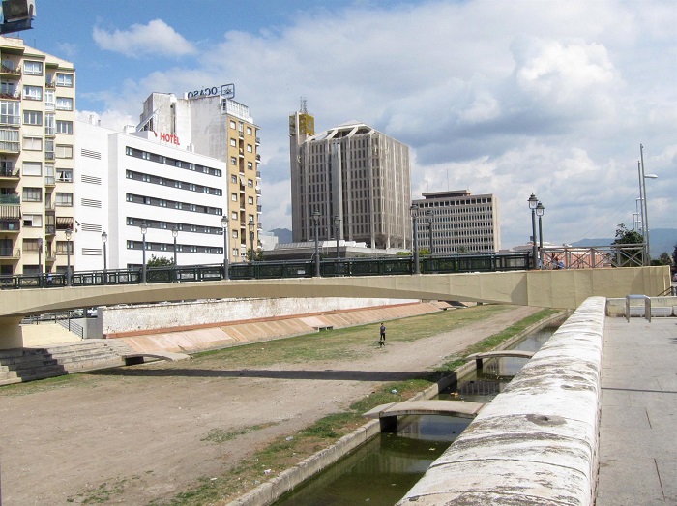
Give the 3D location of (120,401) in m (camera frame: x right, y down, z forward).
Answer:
(-9.23, 6.26, 26.56)

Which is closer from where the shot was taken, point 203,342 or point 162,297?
point 162,297

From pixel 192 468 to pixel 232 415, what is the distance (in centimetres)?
658

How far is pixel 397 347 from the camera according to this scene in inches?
1678

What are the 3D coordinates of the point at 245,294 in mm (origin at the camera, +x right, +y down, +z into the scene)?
(-4109, 1831, 27625)

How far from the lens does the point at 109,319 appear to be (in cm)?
4228

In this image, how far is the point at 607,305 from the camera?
82.1 feet

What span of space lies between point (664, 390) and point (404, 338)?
39.8 meters

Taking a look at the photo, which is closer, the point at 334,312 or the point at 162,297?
the point at 162,297

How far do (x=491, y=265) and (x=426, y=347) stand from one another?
19.4 m

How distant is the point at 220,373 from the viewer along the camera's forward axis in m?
32.6

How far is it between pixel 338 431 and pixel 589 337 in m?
10.5

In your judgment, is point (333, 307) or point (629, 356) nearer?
point (629, 356)

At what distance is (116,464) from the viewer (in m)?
16.5

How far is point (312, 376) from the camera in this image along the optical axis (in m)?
30.2

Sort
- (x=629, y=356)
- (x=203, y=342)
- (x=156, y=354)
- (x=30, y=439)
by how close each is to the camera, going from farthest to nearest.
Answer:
(x=203, y=342) > (x=156, y=354) > (x=30, y=439) > (x=629, y=356)

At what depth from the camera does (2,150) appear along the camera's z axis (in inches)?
2066

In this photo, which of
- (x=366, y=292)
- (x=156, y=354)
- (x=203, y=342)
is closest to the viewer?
(x=366, y=292)

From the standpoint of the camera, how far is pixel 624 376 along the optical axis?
10.5 m

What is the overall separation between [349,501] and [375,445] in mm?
4598

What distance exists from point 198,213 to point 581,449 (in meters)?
73.2

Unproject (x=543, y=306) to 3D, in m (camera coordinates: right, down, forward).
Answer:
(7.54, 1.96, 23.14)

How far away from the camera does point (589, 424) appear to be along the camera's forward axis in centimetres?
452
